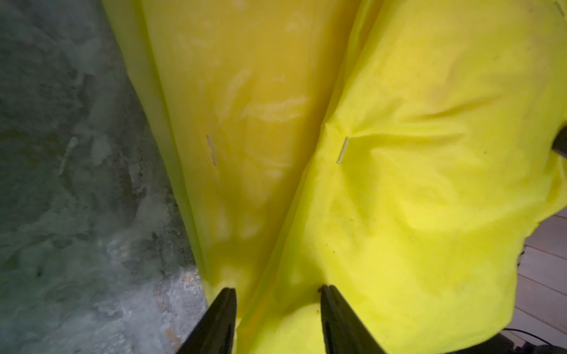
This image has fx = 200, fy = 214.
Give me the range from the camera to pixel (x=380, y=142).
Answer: Around 0.091 metres.
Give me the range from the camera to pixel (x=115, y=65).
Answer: Around 0.076 metres.
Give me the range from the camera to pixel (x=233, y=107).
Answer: Around 0.091 metres.
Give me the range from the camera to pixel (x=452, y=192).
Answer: Around 0.107 metres.
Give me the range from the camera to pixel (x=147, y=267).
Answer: Around 0.100 metres.
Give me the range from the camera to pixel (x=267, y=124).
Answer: Around 0.095 metres.
